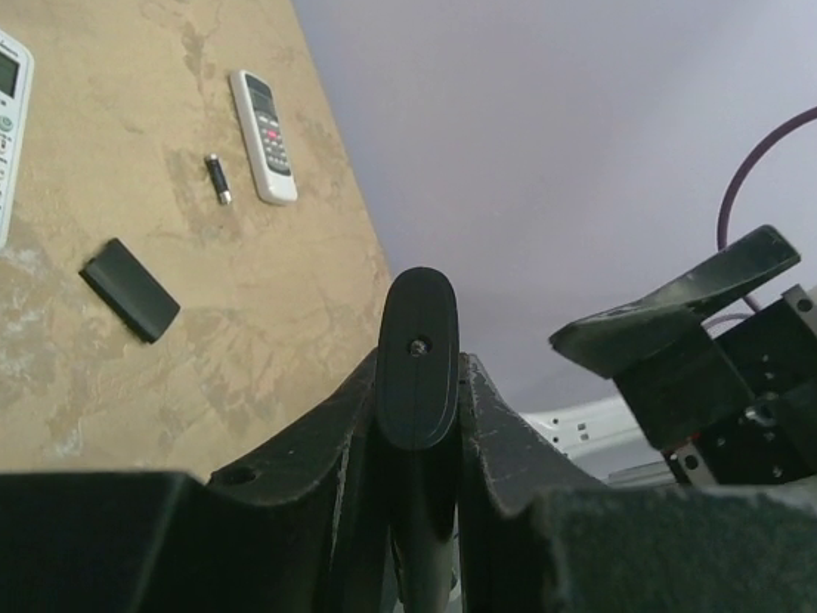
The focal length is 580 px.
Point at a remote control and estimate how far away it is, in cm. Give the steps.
Pixel: (268, 158)
Endpoints: (247, 73), (280, 203)
Size in pixels = sqrt((280 - 247)^2 + (203 - 73)^2) = 134 px
Physical size: about 13.4 cm
Distance = focal length * physical size / size in pixels = 580 * 13.4 / 134 = 58.0 cm
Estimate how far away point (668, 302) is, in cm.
23.6
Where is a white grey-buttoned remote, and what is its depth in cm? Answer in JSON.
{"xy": [2, 59], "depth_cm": 30.0}
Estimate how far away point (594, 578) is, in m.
0.03
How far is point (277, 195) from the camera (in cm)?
55.5
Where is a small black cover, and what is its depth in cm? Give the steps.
Pixel: (114, 274)
Endpoints: (97, 255), (166, 328)
Size in pixels = sqrt((166 - 97)^2 + (328 - 255)^2) = 100 px
Physical size: about 6.1 cm
Distance = focal length * physical size / size in pixels = 580 * 6.1 / 100 = 35.4 cm
